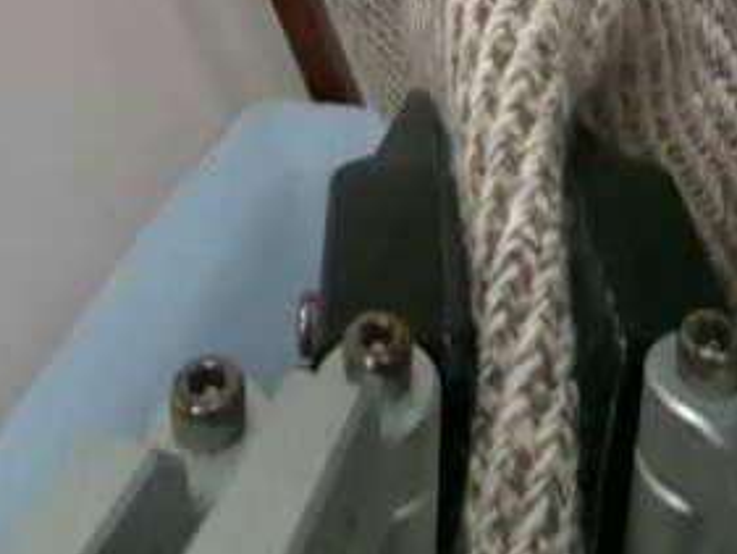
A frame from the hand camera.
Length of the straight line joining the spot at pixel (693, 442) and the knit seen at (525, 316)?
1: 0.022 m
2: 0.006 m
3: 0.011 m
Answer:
1
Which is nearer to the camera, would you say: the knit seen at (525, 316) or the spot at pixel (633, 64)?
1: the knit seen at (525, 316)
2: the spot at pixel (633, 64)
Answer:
1
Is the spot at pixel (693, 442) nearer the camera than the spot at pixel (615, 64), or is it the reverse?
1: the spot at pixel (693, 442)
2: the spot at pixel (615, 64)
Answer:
1
